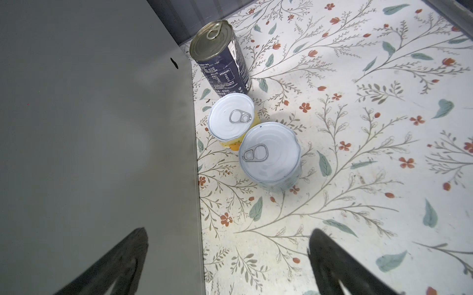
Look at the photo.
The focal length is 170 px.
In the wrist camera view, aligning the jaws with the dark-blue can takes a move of 1.4 cm left and 9.3 cm up.
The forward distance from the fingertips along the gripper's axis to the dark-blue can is 21.3 cm.
